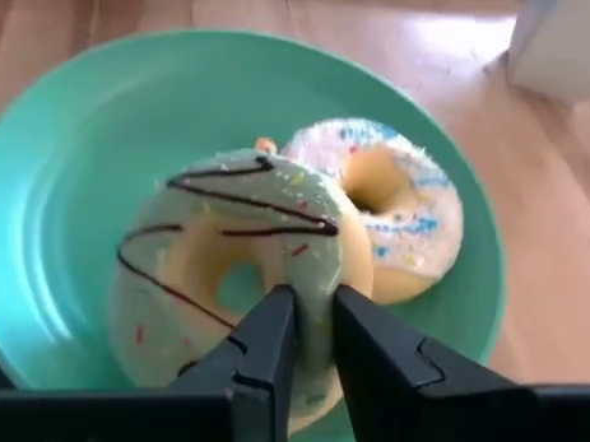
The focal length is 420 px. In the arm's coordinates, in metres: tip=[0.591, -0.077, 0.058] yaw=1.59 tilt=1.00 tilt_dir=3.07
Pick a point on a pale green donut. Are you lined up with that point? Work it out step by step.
Pale green donut: pixel (227, 274)
Where the gripper would land, going straight down: (318, 301)
Gap right in the image ≈ -0.024 m
Gap up in the image ≈ 0.009 m
Image right, in the arm's axes = (cos(yaw), sin(yaw)) = (cos(1.59), sin(1.59)) = (-0.019, 1.000)
Image up, in the arm's axes = (-sin(yaw), cos(yaw)) = (-1.000, -0.019)
Move = gap right × image right + gap up × image up = -0.024 × (-0.019, 1.000) + 0.009 × (-1.000, -0.019) = (-0.009, -0.024) m
Target = tip + move = (0.591, -0.077) + (-0.009, -0.024) = (0.582, -0.101) m
Distance to move = √((-0.009)² + (-0.024)²) = 0.026 m
Lined up (within 0.02 m)? 0.026 ≥ 0.02, so no
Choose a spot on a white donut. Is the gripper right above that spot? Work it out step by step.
White donut: pixel (393, 223)
Where the gripper would land, going straight down: (318, 301)
Gap right in the image ≈ 0.031 m
Gap up in the image ≈ 0.037 m
Image right, in the arm's axes = (cos(yaw), sin(yaw)) = (cos(1.59), sin(1.59)) = (-0.019, 1.000)
Image up, in the arm's axes = (-sin(yaw), cos(yaw)) = (-1.000, -0.019)
Move = gap right × image right + gap up × image up = 0.031 × (-0.019, 1.000) + 0.037 × (-1.000, -0.019) = (-0.038, 0.030) m
Target = tip + move = (0.591, -0.077) + (-0.038, 0.030) = (0.553, -0.047) m
Distance to move = √((-0.038)² + 0.030²) = 0.048 m
Lined up (within 0.02 m)? 0.048 ≥ 0.02, so no
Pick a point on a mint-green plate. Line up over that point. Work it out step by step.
Mint-green plate: pixel (55, 167)
Where the gripper would land, going straight down: (318, 301)
Gap right in the image ≈ -0.096 m
Gap up in the image ≈ 0.068 m
Image right, in the arm's axes = (cos(yaw), sin(yaw)) = (cos(1.59), sin(1.59)) = (-0.019, 1.000)
Image up, in the arm's axes = (-sin(yaw), cos(yaw)) = (-1.000, -0.019)
Move = gap right × image right + gap up × image up = -0.096 × (-0.019, 1.000) + 0.068 × (-1.000, -0.019) = (-0.066, -0.097) m
Target = tip + move = (0.591, -0.077) + (-0.066, -0.097) = (0.525, -0.174) m
Distance to move = √((-0.066)² + (-0.097)²) = 0.117 m
Lined up to begin with (within 0.02 m)? 0.117 ≥ 0.02, so no
